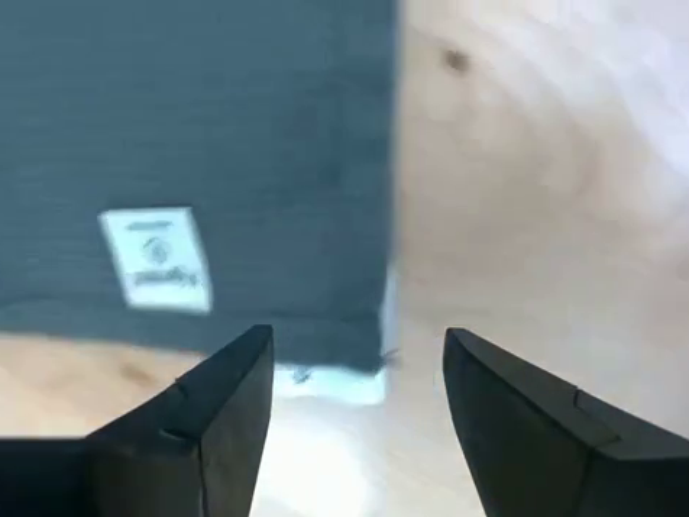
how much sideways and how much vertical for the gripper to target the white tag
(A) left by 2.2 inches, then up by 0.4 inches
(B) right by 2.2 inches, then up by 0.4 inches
A
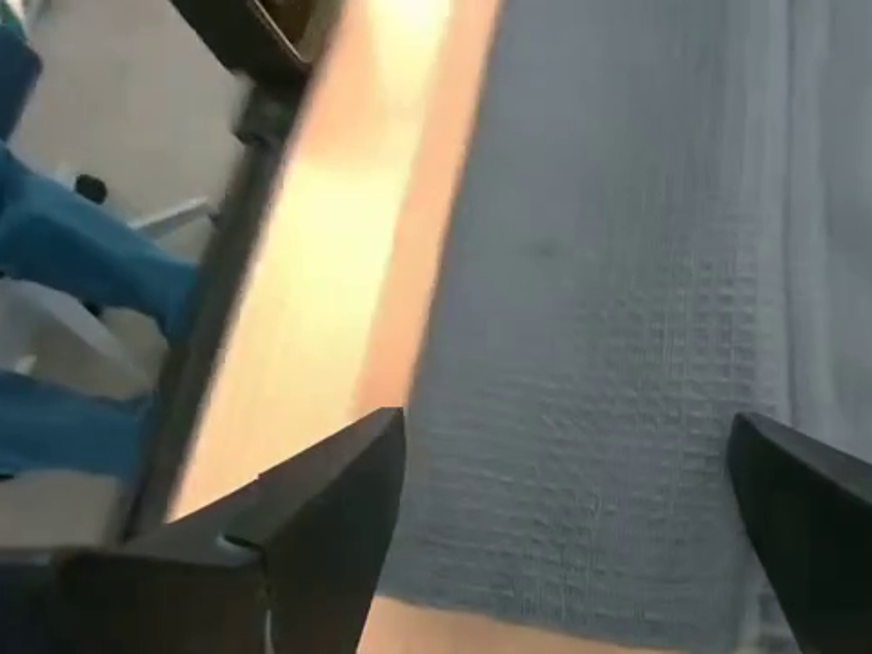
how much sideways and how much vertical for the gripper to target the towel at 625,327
Right by 0.4 inches, then up by 0.5 inches
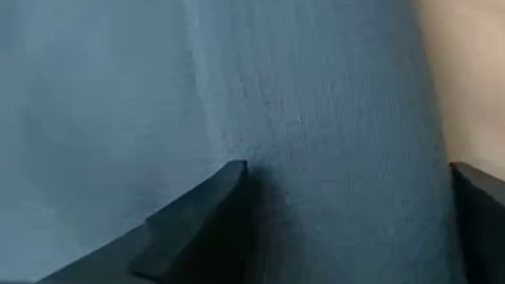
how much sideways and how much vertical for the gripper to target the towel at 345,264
Left by 0.1 inches, then down by 0.6 inches
